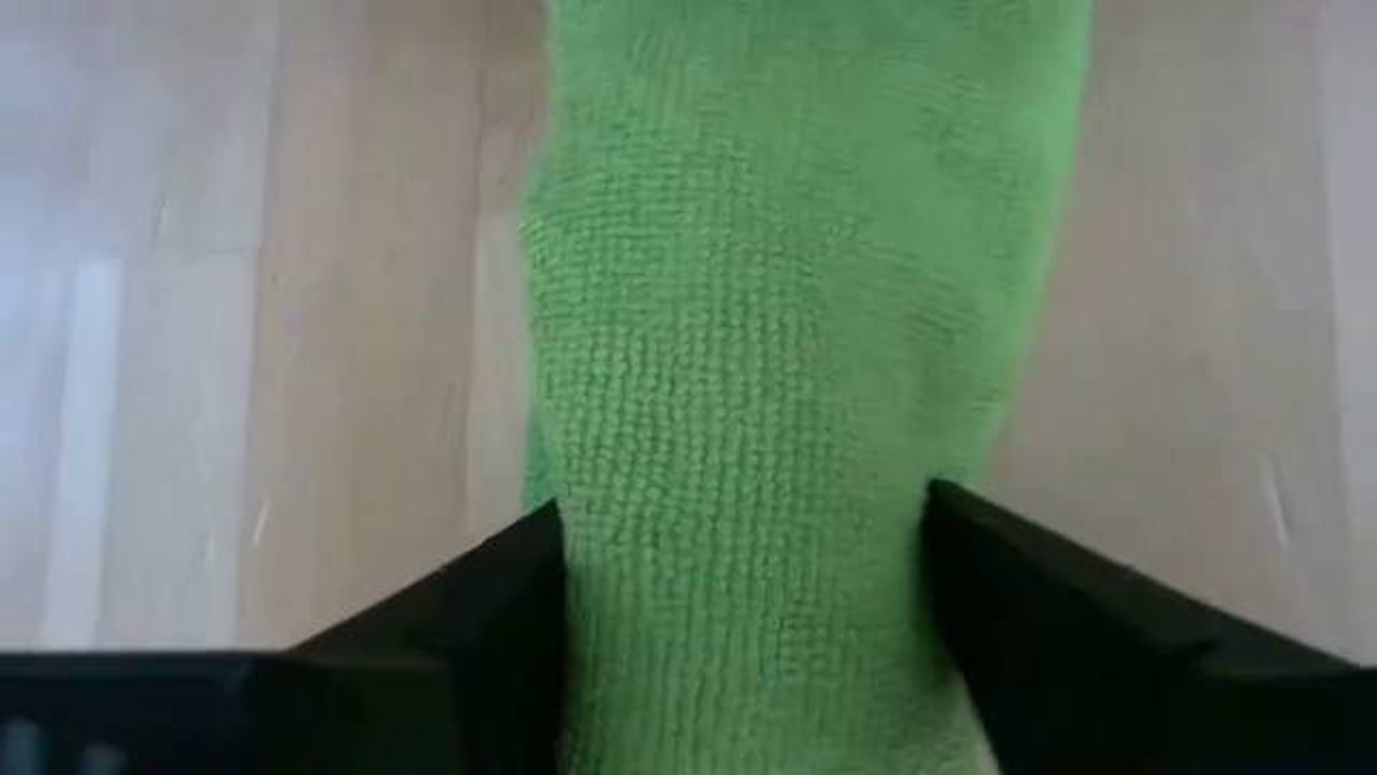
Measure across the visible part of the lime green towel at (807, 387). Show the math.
Actual size ≈ 7.2 cm
Opposite edges: (536, 387), (1008, 387)
Apparent size = 1008 − 536 = 472 px
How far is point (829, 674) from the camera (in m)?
0.090
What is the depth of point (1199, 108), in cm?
11.1
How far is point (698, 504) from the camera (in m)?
0.089
